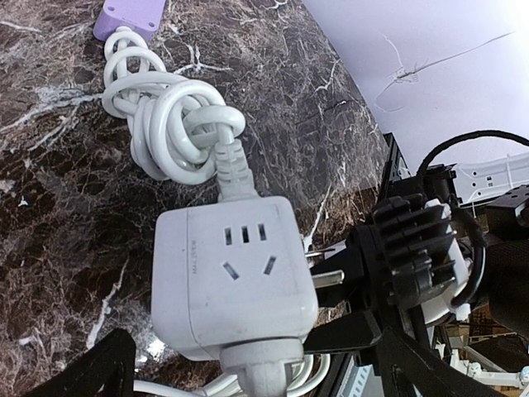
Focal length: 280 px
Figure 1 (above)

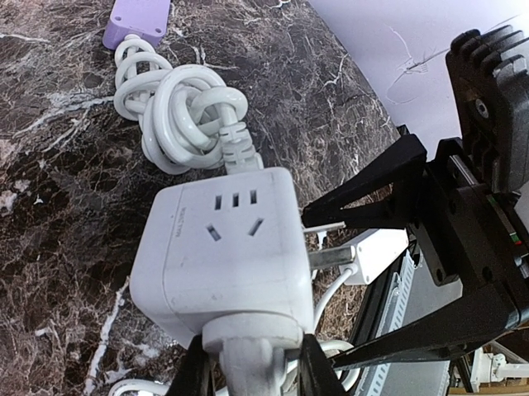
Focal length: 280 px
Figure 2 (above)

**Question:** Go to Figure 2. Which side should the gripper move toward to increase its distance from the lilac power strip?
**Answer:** right

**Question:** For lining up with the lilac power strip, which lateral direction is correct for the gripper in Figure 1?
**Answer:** left

